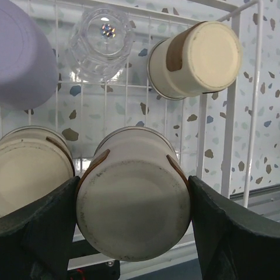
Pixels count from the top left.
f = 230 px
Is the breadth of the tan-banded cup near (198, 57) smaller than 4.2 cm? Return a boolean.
false
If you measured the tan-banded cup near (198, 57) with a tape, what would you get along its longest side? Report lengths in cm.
around 10.5 cm
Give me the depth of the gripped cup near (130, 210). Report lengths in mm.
around 123 mm
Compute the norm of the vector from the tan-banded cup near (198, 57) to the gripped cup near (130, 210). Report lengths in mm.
around 149 mm
